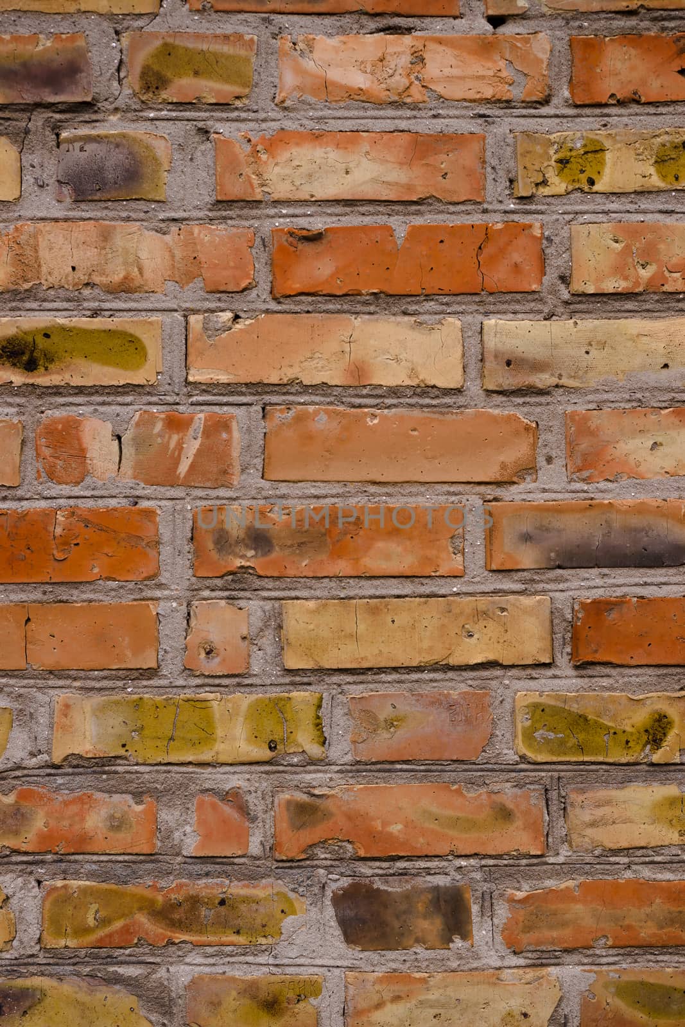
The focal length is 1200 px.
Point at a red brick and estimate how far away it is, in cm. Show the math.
Pixel: (409, 259)
Edges: (273, 263), (542, 257)
Size in the image = √((542 - 273)² + (263 - 257)²) = 269 px
Physical size ≈ 24.6 cm
Depth = focal length · physical size / size in the image = 1200 · 24.6 / 269 = 109.7 cm
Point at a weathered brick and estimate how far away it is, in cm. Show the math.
Pixel: (325, 350)
Edges: (188, 346), (461, 352)
Size in the image = √((461 - 188)² + (352 - 346)²) = 273 px
Physical size ≈ 25.0 cm
Depth = focal length · physical size / size in the image = 1200 · 25.0 / 273 = 109.9 cm
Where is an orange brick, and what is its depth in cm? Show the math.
Pixel: (397, 446)
Edges: (266, 444), (535, 448)
Size in the image = √((535 - 266)² + (448 - 444)²) = 269 px
Physical size ≈ 24.7 cm
Depth = focal length · physical size / size in the image = 1200 · 24.7 / 269 = 110.2 cm
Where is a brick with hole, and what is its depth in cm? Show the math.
Pixel: (217, 638)
Edges: (215, 599), (220, 674)
Size in the image = √((220 - 215)² + (674 - 599)²) = 75 px
Physical size ≈ 6.9 cm
Depth = focal length · physical size / size in the image = 1200 · 6.9 / 75 = 110.4 cm
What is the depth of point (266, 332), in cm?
109.6
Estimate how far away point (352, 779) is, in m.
1.10
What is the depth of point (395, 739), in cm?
109.6
